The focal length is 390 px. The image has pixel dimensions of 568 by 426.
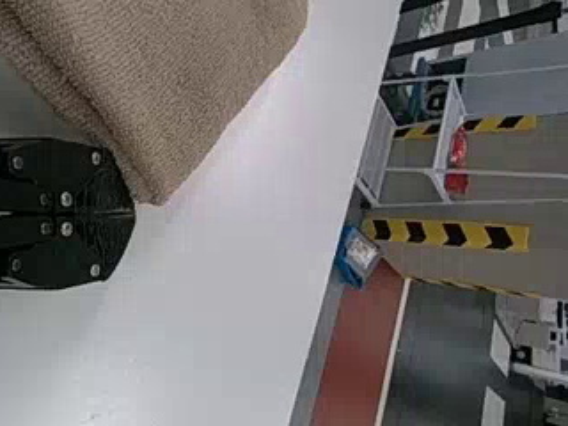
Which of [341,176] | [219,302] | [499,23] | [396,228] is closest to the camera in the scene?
[219,302]

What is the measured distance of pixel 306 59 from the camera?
347 mm

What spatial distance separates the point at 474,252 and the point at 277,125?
6.267 ft

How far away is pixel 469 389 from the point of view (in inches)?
178.53

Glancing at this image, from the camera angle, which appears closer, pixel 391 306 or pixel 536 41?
pixel 536 41

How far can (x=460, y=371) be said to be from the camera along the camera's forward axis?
4226 millimetres

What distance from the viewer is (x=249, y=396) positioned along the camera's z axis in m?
0.30

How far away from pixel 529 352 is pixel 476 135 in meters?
7.02

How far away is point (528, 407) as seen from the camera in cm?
865.4

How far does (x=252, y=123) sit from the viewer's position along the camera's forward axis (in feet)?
0.98

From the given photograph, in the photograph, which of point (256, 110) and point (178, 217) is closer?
point (178, 217)

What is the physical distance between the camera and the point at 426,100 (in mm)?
2342

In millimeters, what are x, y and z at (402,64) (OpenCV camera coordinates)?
(730, -922, 2425)

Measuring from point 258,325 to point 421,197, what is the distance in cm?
190.1

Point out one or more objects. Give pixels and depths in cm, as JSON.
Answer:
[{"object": "towel", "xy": [174, 80], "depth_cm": 20.7}]

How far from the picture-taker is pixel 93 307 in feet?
0.67

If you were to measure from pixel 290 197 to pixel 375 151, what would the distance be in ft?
6.32

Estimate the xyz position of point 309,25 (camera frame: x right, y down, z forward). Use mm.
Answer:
(23, -170, 350)
